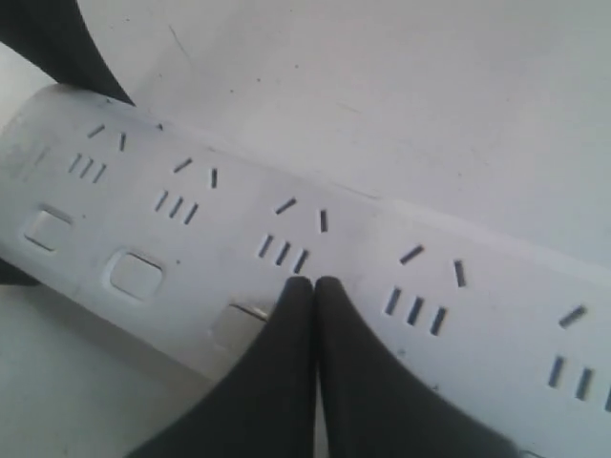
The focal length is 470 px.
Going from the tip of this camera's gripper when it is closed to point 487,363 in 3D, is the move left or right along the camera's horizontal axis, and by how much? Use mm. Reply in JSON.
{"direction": "right", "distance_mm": 43}

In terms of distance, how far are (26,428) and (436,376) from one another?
5.35 inches

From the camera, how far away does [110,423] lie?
0.152 m

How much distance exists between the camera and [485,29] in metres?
0.190

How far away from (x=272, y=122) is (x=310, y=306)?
0.102m

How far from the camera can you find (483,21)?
0.192m

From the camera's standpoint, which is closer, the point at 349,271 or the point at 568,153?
the point at 349,271

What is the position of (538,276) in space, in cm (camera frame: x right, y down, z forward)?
(5.7, 1.7, 11.6)

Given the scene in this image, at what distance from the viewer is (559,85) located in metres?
0.173

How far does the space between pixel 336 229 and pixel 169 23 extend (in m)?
0.155

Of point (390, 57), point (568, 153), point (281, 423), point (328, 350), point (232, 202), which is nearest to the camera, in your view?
point (281, 423)

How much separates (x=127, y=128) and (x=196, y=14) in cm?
10.1

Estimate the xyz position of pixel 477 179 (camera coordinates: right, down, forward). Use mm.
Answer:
(60, -9, 164)

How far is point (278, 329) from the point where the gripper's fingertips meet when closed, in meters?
0.026

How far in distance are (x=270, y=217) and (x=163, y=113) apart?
0.098 metres

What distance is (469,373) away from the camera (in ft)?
0.358

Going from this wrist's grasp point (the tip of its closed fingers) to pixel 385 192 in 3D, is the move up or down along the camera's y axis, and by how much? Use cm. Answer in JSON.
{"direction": "up", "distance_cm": 3.7}

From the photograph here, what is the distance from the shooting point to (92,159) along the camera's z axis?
5.78 inches

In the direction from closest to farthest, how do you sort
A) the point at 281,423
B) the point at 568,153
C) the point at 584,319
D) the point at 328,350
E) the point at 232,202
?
the point at 281,423 → the point at 328,350 → the point at 584,319 → the point at 232,202 → the point at 568,153

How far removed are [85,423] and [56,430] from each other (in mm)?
10

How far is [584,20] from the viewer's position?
0.183 m

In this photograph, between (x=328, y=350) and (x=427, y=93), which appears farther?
(x=427, y=93)

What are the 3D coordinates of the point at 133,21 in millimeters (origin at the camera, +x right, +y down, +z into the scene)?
(-84, -91, 233)

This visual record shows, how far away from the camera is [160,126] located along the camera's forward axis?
149mm

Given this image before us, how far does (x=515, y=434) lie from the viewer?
0.337 ft

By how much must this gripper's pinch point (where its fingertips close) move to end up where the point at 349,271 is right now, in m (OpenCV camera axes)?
(0.012, -0.015, 0.003)
